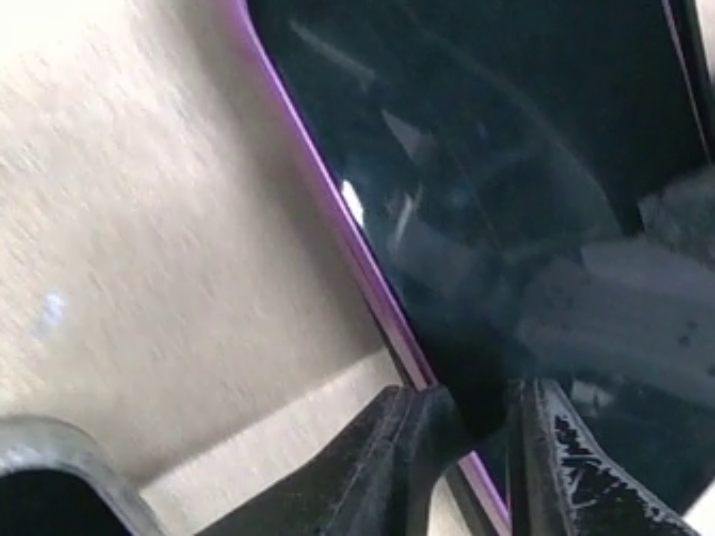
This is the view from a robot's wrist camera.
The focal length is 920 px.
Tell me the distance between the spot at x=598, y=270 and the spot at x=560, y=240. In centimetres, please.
1.2 centimetres.
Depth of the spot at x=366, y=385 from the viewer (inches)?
6.5 inches.
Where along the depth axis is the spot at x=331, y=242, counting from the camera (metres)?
0.153 metres.
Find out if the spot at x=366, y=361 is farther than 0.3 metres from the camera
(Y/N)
N.
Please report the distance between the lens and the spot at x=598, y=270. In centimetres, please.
16.2 centimetres.
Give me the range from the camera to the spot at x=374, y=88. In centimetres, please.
13.2 centimetres.
